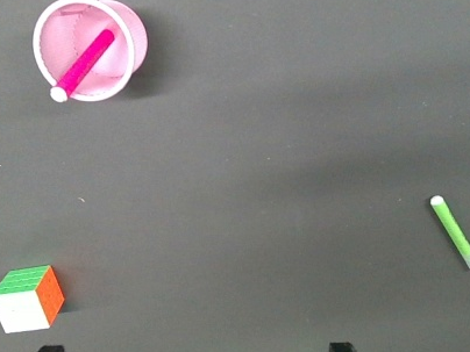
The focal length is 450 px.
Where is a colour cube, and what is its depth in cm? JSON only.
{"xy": [27, 299], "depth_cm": 56.9}
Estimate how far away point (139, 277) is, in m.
0.620
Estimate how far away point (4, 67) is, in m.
0.503
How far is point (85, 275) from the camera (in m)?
0.619
